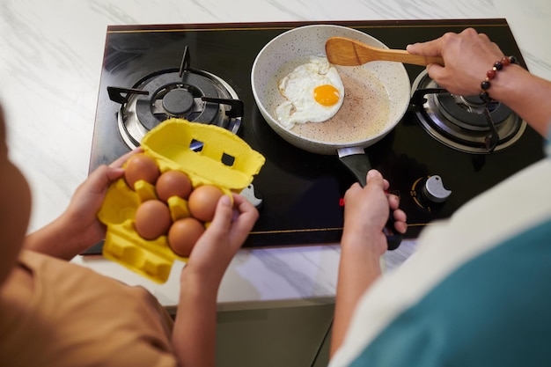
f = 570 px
* **the beaded bracelet at <493, 75> tip-to-tip length:** 7 cm
* **the yellow egg carton z-depth:** 75 cm
* **object width the brown egg at <152, 219>:** 4 cm
